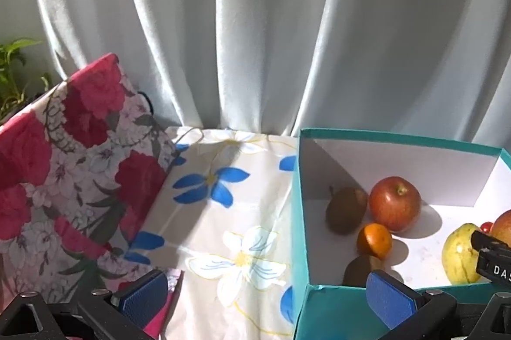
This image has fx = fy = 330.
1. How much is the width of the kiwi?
0.046 meters
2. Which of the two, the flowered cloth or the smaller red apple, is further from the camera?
the flowered cloth
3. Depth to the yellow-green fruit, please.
0.301 meters
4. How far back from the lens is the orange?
0.328 meters
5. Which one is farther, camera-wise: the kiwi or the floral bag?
the kiwi
